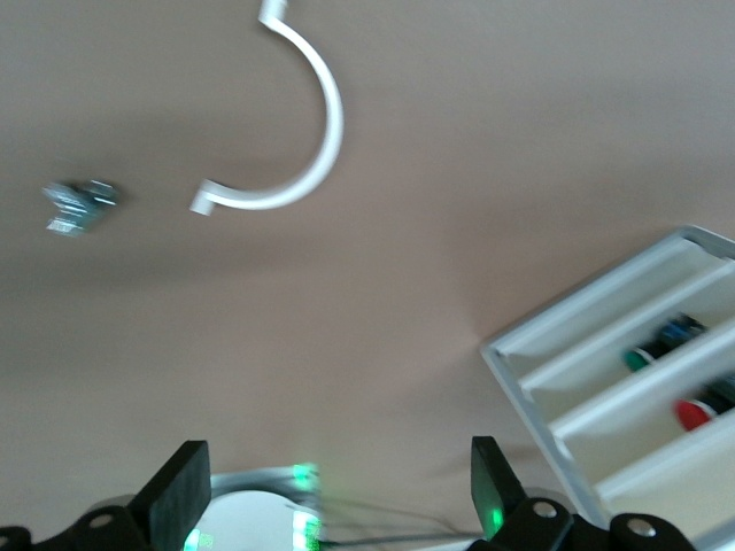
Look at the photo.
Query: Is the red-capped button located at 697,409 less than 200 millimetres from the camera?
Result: No.
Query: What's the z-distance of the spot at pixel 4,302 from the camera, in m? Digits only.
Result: 0.445
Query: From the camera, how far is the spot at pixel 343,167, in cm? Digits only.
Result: 42.6
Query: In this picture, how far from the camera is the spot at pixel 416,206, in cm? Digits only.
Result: 45.6
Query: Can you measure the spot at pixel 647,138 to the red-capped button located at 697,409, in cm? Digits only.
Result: 27.0
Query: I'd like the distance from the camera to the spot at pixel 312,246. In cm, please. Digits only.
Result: 46.2
